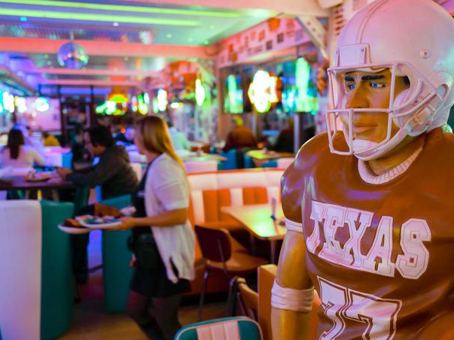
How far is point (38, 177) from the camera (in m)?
5.07
